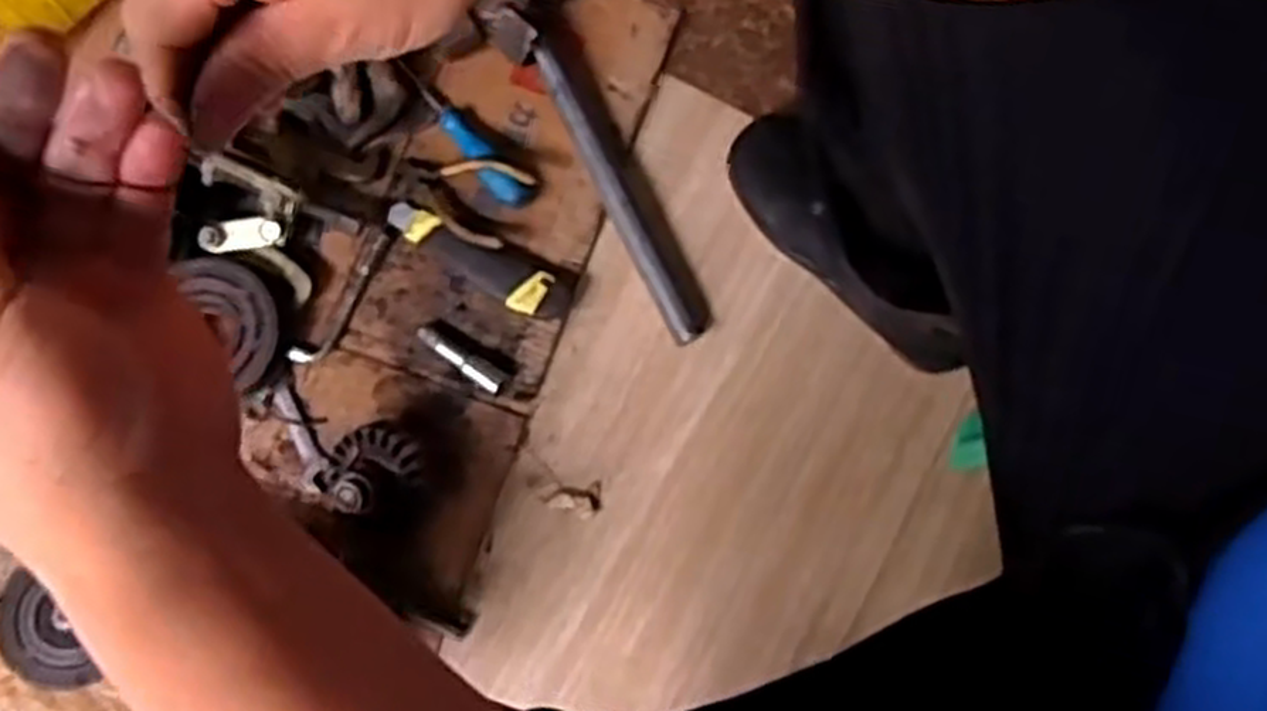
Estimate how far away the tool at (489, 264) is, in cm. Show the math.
Opposite edges: (394, 204), (564, 312)
Actual size across the view ≈ 15.6 cm
Apparent size = √((564 − 394)² + (312 − 204)²) = 201 px
Focal length ≈ 1110 px
Depth = focal length × actual size / apparent size = 1110 × 15.6 / 201 = 86.1 cm
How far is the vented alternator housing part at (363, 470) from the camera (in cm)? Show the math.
Opposite edges: (324, 494), (415, 438)
Actual size across the view ≈ 7.9 cm
Apparent size = √((415 − 324)² + (494 − 438)²) = 107 px
Depth = focal length × actual size / apparent size = 1110 × 7.9 / 107 = 82.0 cm
